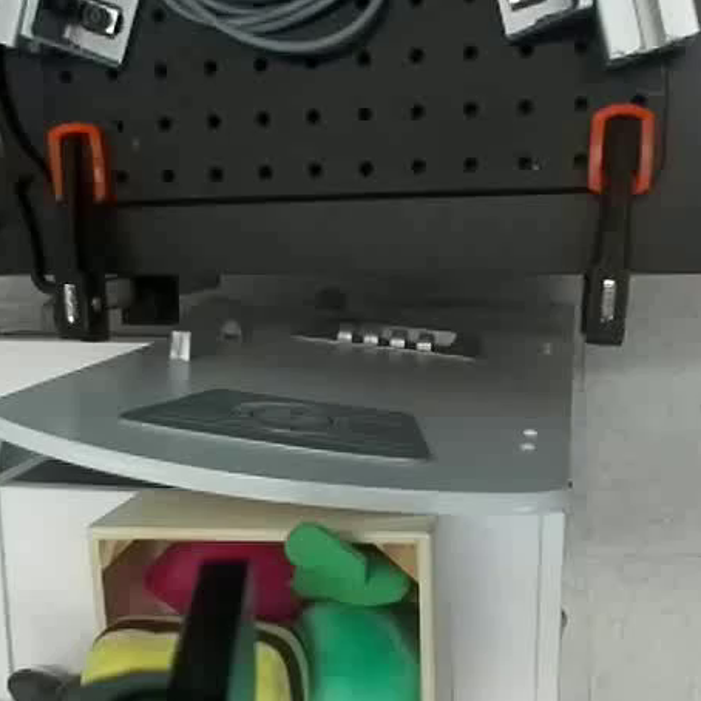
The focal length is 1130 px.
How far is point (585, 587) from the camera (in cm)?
126.8
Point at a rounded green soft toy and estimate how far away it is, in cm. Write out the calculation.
Location: (360, 638)
Edge pixels: (312, 677), (418, 674)
Span in pixels = √((418 − 312)² + (677 − 674)²) = 106 px
Actual span ≈ 4.0 cm
Distance from the camera = focal length × actual span / span in pixels = 1130 × 4.0 / 106 = 42.6 cm
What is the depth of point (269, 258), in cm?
57.3
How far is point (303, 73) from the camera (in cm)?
53.4
